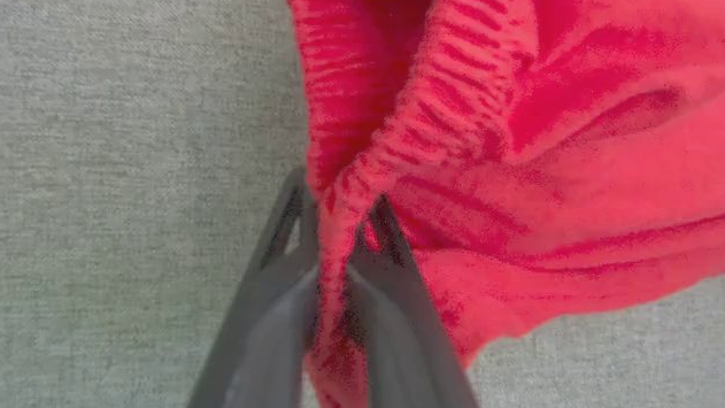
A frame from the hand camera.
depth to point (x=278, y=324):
7 centimeters
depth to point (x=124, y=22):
13 centimeters
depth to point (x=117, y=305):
13 centimeters
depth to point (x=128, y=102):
13 centimeters
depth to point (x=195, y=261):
13 centimeters
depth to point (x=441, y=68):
8 centimeters
